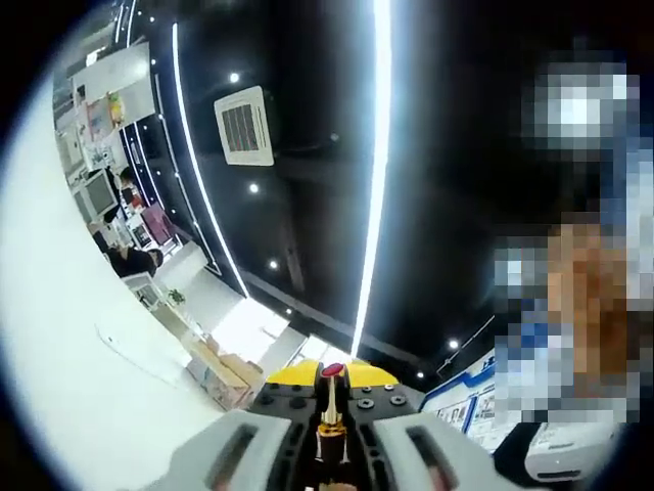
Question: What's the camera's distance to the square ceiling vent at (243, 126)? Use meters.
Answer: The z-distance from the camera to the square ceiling vent at (243, 126) is 1.92 m.

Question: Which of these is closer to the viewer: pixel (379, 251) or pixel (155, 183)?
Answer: In this photo, of pixel (379, 251) and pixel (155, 183), the one closer to the camera is pixel (379, 251).

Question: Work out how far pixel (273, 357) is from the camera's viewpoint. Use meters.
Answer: In camera coordinates, pixel (273, 357) has a depth of 4.76 m.

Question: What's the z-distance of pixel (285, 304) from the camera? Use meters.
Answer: In camera coordinates, pixel (285, 304) has a depth of 4.93 m.

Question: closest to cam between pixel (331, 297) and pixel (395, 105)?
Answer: In this photo, of pixel (331, 297) and pixel (395, 105), the one closer to the camera is pixel (395, 105).

